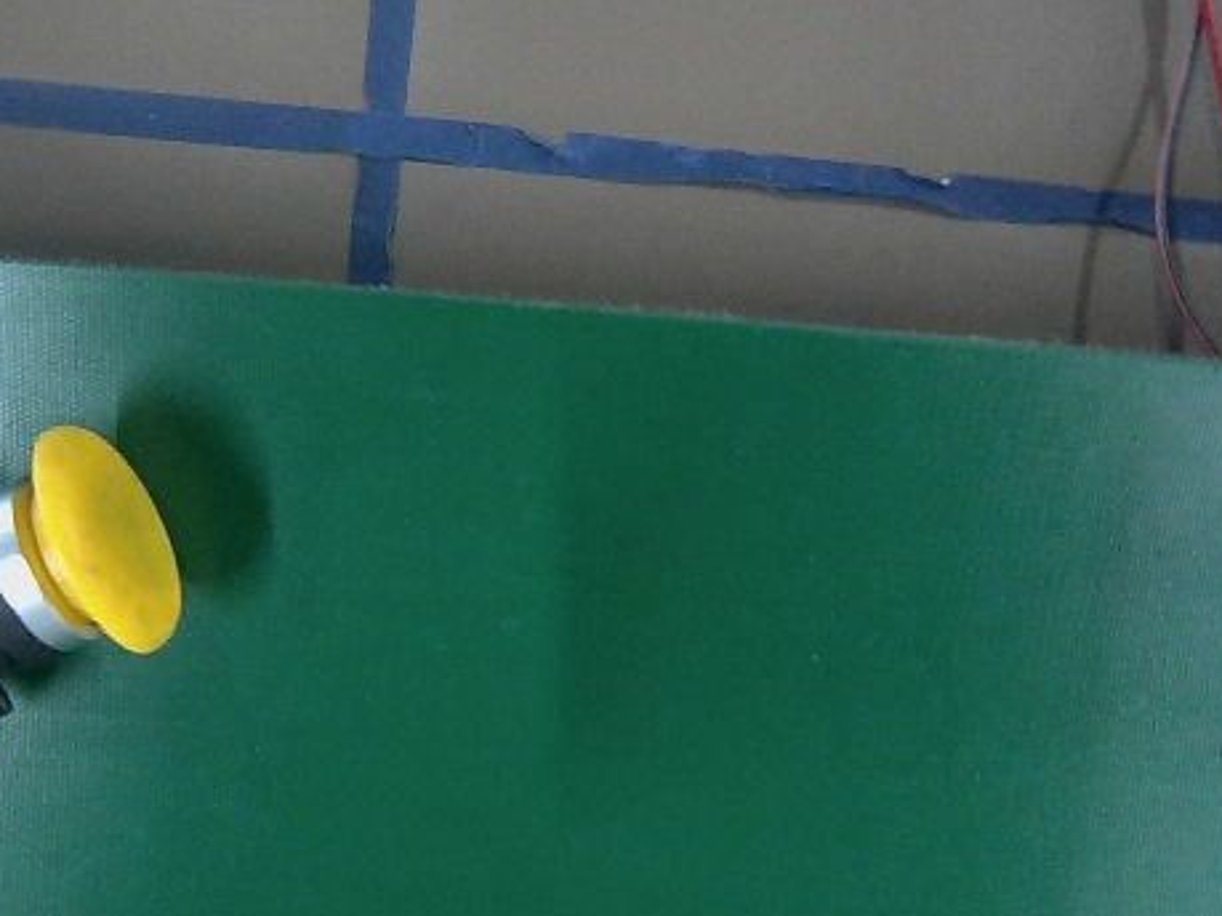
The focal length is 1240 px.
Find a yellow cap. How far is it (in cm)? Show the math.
Pixel: (102, 539)
Endpoints: (53, 431), (142, 653)
Apparent size = √((142 - 53)² + (653 - 431)²) = 239 px
Physical size ≈ 3.9 cm
Depth = focal length · physical size / apparent size = 1240 · 3.9 / 239 = 20.2 cm
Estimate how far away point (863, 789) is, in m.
0.231
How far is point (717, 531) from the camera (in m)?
0.223
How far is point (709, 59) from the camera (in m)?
0.279
